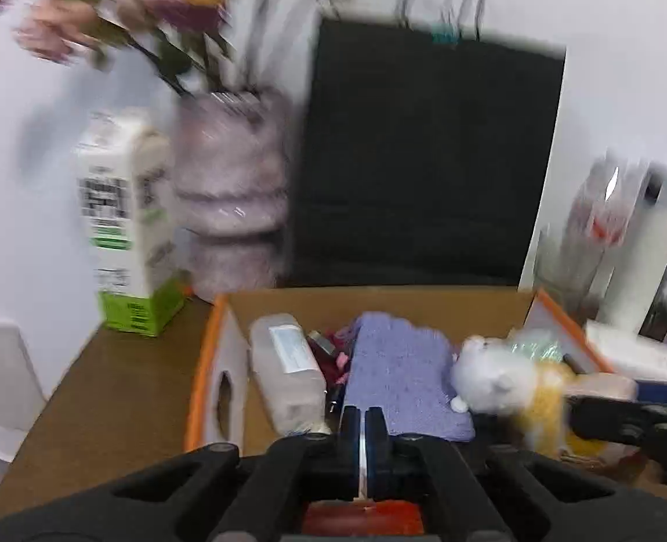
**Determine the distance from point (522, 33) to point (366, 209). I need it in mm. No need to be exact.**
It's about 299 mm.

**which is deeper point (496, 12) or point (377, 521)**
I think point (496, 12).

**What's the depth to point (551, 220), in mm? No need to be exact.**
I'd estimate 547 mm.

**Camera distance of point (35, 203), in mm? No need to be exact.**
564 mm.

